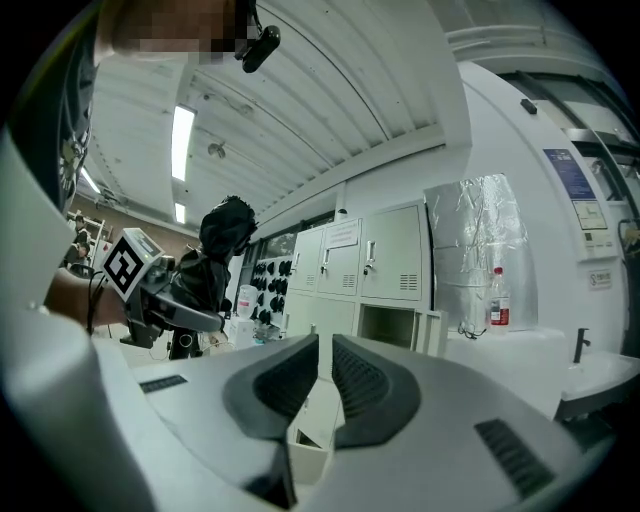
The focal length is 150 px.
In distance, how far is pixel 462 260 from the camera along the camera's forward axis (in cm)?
48.4

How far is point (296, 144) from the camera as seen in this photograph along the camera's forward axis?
4.823 feet

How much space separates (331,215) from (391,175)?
109.0 cm

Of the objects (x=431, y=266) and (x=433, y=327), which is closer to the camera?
(x=433, y=327)

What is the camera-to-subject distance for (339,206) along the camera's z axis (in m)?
1.633

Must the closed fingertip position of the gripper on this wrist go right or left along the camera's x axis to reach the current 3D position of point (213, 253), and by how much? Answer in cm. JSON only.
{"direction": "left", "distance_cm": 15.5}

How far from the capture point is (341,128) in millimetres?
1240

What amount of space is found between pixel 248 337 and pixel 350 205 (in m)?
2.393

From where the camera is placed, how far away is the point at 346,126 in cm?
121.3

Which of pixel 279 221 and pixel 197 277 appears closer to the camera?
pixel 197 277

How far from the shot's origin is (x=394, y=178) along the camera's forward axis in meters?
1.250

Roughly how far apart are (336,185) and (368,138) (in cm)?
66.0

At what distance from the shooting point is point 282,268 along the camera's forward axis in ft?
8.953

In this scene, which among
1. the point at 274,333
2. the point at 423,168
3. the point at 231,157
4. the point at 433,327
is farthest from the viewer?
the point at 274,333

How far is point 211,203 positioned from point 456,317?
3957 mm

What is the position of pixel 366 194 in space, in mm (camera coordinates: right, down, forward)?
(455, -653, 1436)

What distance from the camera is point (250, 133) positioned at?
4.302 ft

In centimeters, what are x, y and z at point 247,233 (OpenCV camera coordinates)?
(-13.1, -4.4, 24.8)

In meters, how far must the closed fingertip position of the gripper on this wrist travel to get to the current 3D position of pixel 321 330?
0.759

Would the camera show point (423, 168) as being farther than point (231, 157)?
No

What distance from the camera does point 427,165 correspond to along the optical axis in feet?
3.419

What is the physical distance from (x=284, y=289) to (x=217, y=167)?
222.5 centimetres

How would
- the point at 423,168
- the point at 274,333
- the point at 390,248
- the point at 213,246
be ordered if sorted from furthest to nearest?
the point at 274,333, the point at 423,168, the point at 390,248, the point at 213,246

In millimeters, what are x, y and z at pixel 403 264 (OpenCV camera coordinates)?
(344, 25, 591)

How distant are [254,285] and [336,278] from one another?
121.69 inches

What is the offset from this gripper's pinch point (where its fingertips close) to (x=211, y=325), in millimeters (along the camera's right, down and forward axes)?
(-132, 31, 50)

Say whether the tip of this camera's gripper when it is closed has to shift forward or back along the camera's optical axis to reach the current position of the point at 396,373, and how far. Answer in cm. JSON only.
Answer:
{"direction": "back", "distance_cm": 5.2}
